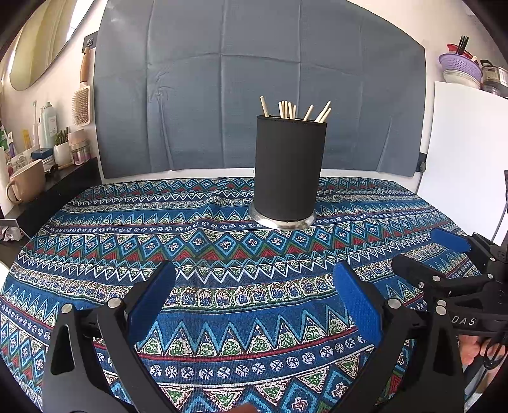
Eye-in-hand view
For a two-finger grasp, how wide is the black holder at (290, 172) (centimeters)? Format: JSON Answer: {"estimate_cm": 9.9}
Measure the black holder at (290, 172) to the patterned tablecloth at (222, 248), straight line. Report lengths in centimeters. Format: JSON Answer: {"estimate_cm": 13.9}
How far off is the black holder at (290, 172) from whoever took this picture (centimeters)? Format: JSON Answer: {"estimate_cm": 26.6}
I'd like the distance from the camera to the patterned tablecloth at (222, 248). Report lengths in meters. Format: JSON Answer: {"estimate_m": 0.256}
